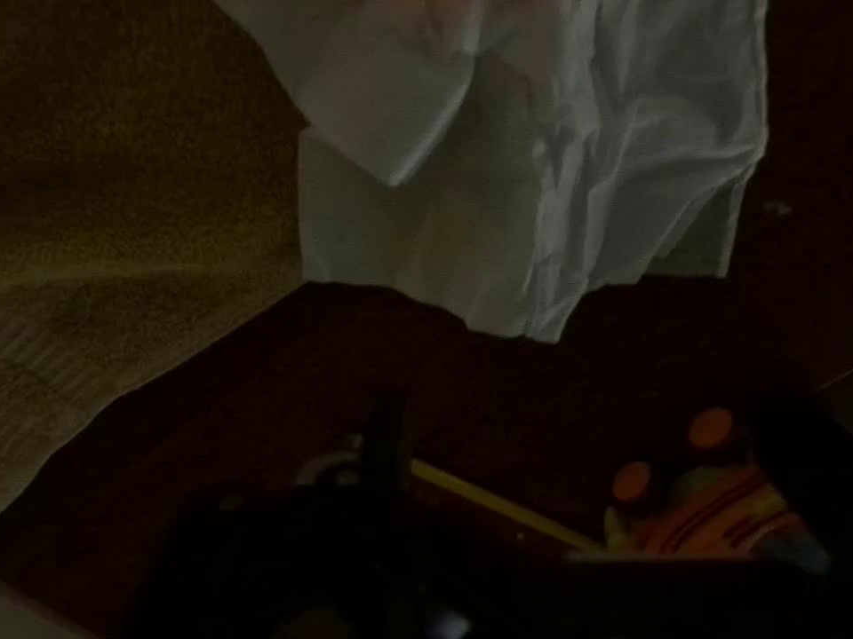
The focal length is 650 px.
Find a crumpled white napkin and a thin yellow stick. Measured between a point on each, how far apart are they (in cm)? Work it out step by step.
Crumpled white napkin: at (461, 221), depth ≈ 20.8 cm
Thin yellow stick: at (506, 506), depth ≈ 31.6 cm
Difference across the image ≈ 12.3 cm
Depth difference = 31.6 - 20.8 = 10.8 cm
Total distance = √(difference across the image² + depth difference²) = √(12.3² + 10.8²) = 16.4 cm
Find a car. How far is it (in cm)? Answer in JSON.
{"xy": [713, 514], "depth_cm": 27.5}
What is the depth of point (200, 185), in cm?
22.9
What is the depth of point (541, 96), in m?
0.178
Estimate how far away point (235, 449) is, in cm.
29.8
